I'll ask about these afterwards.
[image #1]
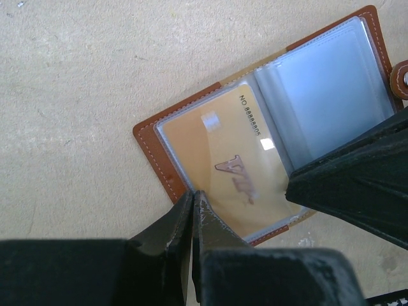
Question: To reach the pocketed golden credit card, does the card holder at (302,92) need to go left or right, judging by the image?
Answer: left

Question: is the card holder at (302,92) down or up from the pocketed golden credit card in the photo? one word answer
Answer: up

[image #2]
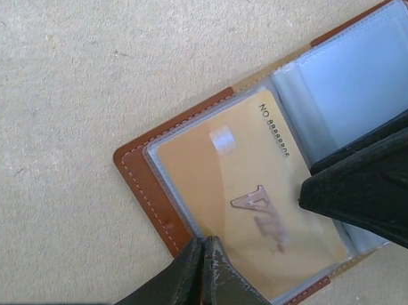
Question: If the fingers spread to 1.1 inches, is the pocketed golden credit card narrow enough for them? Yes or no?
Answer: no

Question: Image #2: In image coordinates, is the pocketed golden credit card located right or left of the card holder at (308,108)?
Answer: left

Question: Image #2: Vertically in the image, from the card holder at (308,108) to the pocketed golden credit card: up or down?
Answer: down

